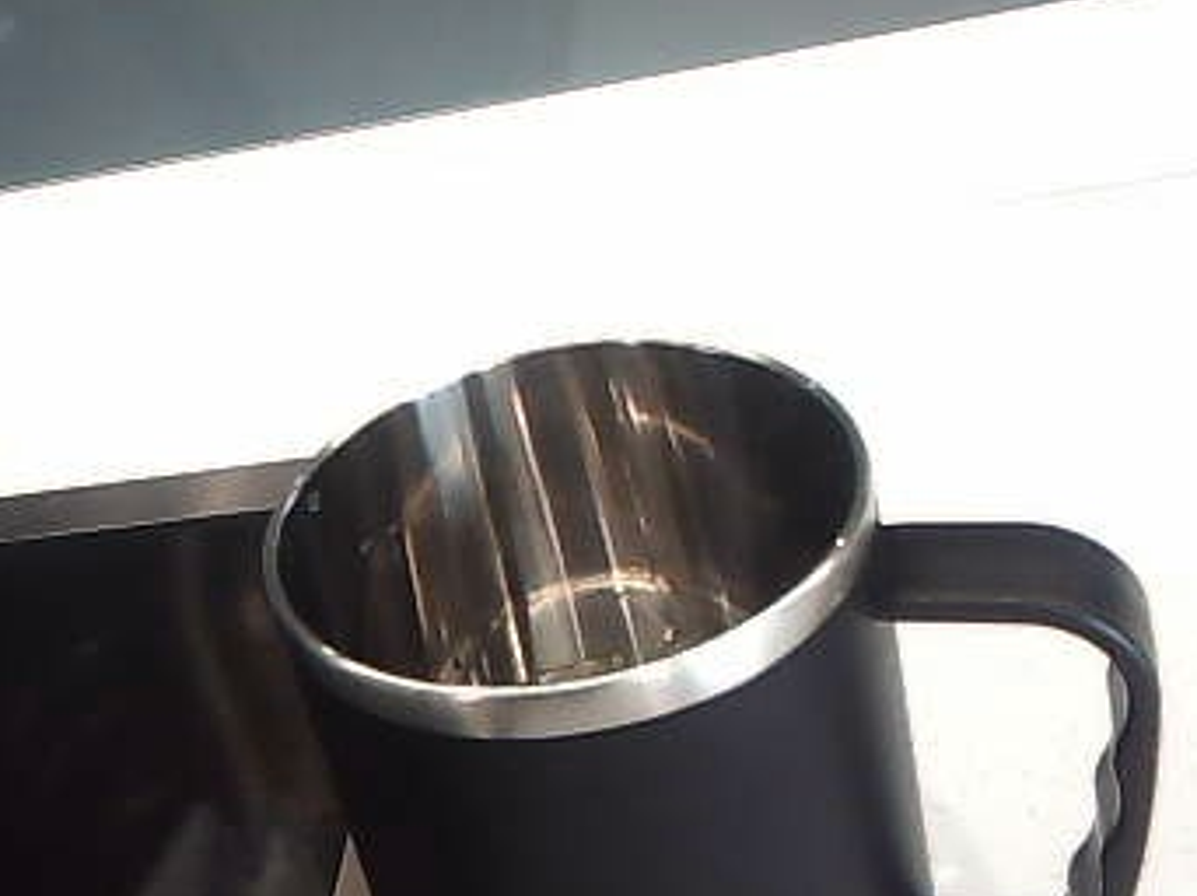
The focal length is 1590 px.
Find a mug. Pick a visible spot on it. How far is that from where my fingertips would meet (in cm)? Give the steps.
Where the fingertips would meet: pixel (249, 880), depth ≈ 9.6 cm
Mug: pixel (593, 596), depth ≈ 26.3 cm
Forward = object depth - fingertip depth = 26.3 - 9.6 = 16.7 cm
Right of the fingertips ≈ 4.1 cm
Down from the fingertips ≈ 1.8 cm
Straight-line distance = √(forward² + right² + down²) = √(16.7² + 4.1² + 1.8²) = 17.3 cm
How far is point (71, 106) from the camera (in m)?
0.552
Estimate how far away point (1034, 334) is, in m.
0.434
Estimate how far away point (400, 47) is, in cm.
52.5
